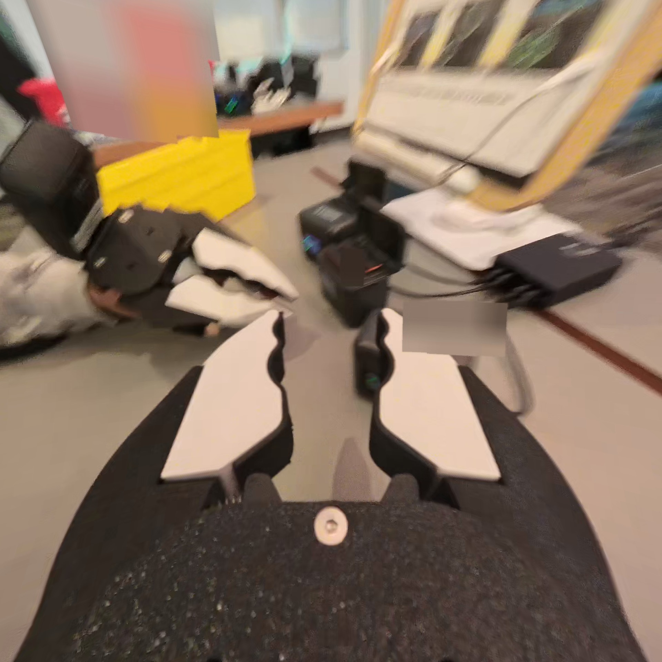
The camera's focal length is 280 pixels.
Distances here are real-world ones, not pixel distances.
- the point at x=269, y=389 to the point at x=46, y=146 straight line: 16.5 cm
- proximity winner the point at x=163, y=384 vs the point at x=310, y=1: the point at x=163, y=384
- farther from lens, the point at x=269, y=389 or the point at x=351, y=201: the point at x=351, y=201
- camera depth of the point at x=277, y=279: 23.2 cm
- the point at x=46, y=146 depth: 13.2 cm
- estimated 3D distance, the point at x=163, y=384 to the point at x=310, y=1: 456.9 cm
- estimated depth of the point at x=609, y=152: 238.5 cm
